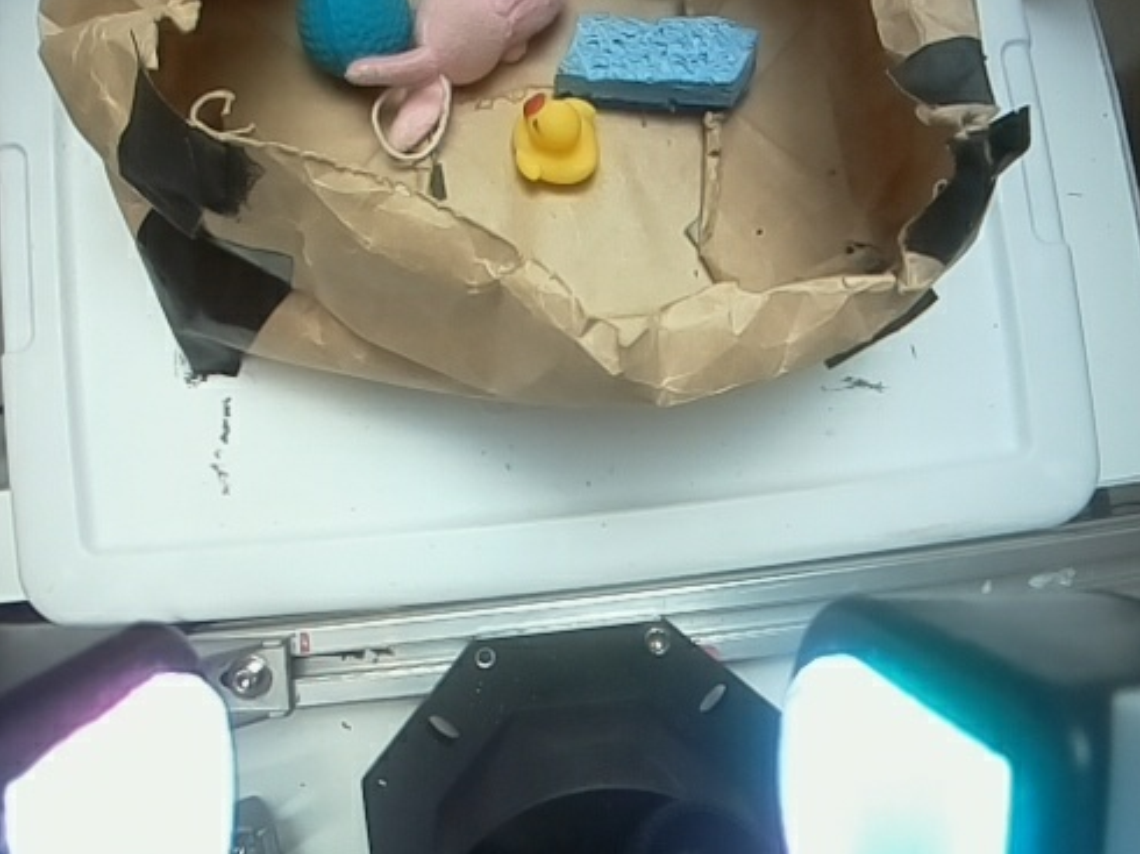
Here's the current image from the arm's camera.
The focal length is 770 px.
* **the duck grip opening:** 3.0 cm
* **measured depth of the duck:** 27.5 cm
